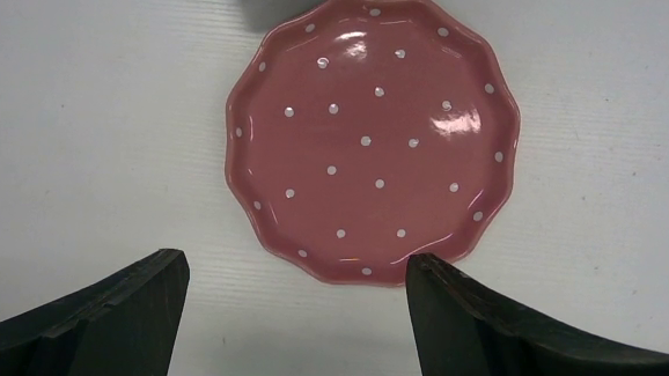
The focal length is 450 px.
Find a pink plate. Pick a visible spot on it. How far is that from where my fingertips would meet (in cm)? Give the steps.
Where the fingertips would meet: at (295, 260), depth ~ 14.9 cm
Pink plate: at (374, 137), depth ~ 30.7 cm
Forward = object depth - fingertip depth = 30.7 - 14.9 = 15.8 cm
Right of the fingertips ~ 4.8 cm
Down from the fingertips ~ -6.6 cm
Straight-line distance = sqrt(forward**2 + right**2 + down**2) = sqrt(15.8**2 + 4.8**2 + (-6.6)**2) = 17.8 cm
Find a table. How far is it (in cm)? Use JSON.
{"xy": [63, 97], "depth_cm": 31.7}
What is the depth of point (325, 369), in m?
0.34
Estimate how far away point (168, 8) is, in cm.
30.8
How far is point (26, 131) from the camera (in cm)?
32.1
